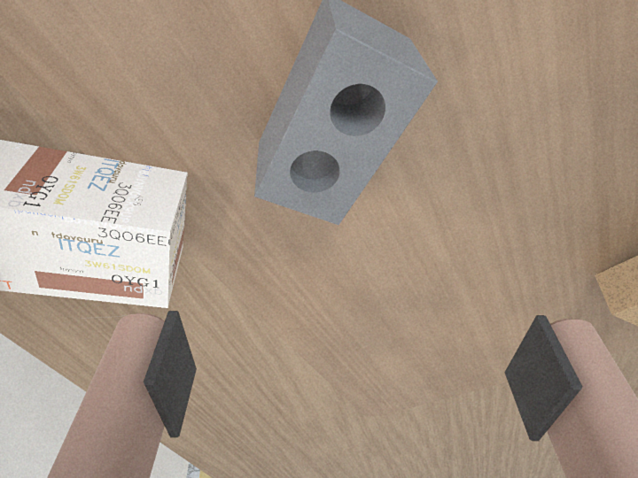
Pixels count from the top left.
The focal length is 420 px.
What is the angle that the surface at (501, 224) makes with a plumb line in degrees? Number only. 90
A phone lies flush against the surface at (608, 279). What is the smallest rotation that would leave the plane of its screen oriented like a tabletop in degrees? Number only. 90
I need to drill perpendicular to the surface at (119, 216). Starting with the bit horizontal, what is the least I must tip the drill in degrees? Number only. 0
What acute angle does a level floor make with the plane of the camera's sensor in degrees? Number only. 44
